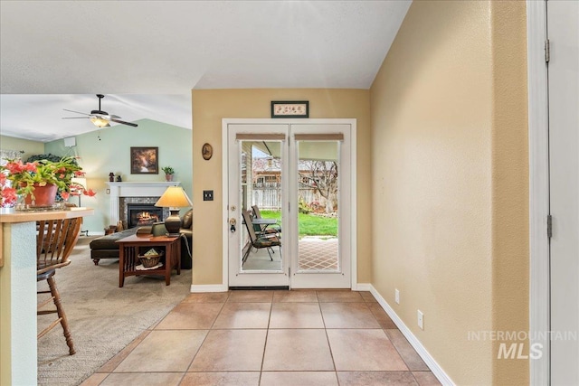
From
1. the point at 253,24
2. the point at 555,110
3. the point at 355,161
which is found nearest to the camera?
the point at 555,110

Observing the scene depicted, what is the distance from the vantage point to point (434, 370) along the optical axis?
5.74 ft

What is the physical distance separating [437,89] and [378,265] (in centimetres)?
192

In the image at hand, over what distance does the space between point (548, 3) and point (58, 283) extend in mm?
5263

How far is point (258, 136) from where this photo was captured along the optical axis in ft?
10.7

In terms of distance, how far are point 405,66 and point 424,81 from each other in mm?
394

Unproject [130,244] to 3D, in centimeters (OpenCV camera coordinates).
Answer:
(-206, 67, 350)

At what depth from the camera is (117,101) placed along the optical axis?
18.4 feet

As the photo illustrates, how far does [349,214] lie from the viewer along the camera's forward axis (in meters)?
3.30

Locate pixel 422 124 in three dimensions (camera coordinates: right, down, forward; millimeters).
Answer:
(948, -488, 1914)

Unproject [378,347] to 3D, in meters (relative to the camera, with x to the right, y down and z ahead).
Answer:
(0.68, 1.19, 2.07)

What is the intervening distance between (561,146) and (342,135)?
225cm

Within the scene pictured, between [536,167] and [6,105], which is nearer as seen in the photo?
[536,167]

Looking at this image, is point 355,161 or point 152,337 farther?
point 355,161

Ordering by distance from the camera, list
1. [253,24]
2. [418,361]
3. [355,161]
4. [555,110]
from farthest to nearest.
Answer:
[355,161]
[253,24]
[418,361]
[555,110]

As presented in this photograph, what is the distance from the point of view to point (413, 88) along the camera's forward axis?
2.04m

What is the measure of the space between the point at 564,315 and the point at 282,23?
8.26ft

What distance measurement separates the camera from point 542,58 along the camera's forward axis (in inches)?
47.3

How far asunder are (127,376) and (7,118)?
6.98 metres

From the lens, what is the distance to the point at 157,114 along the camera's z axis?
636 centimetres

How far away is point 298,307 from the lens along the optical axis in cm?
279

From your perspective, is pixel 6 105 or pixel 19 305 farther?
pixel 6 105

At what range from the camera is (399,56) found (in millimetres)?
2303
